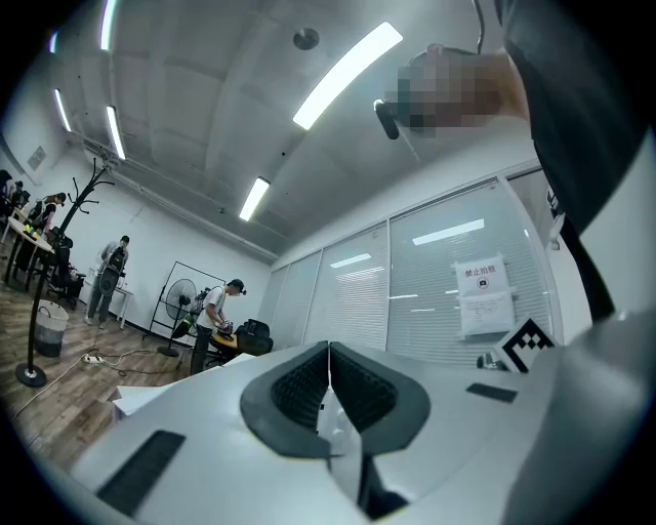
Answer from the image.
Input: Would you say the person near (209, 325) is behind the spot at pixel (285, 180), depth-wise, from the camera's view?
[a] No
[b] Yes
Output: a
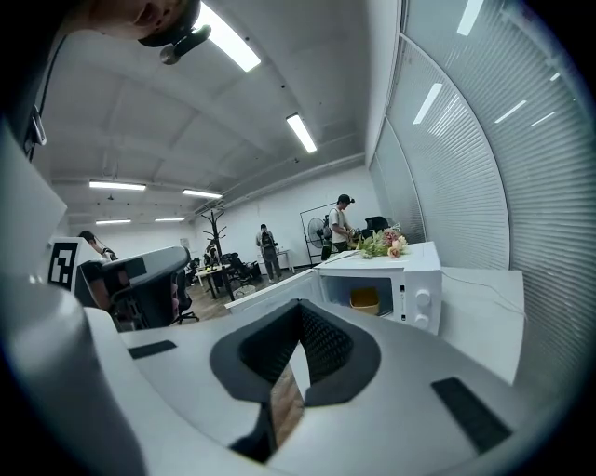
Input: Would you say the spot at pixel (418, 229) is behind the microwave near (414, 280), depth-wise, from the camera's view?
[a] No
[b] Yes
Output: b
